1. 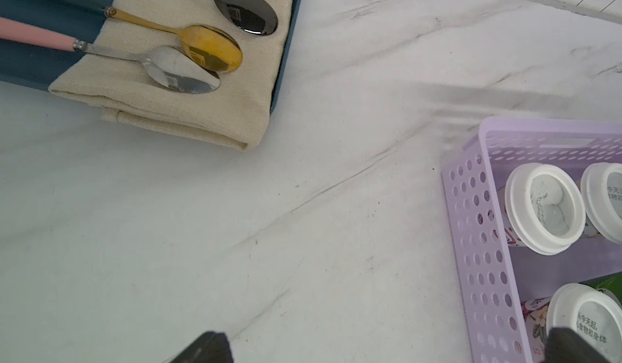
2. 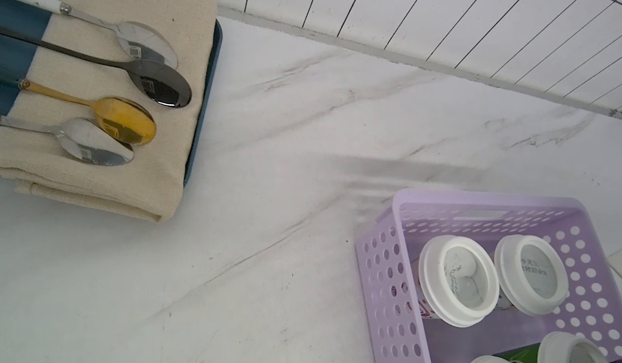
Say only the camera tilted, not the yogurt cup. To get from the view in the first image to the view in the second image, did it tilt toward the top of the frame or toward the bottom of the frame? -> toward the top of the frame
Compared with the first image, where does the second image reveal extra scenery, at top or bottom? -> top
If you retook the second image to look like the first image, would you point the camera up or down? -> down
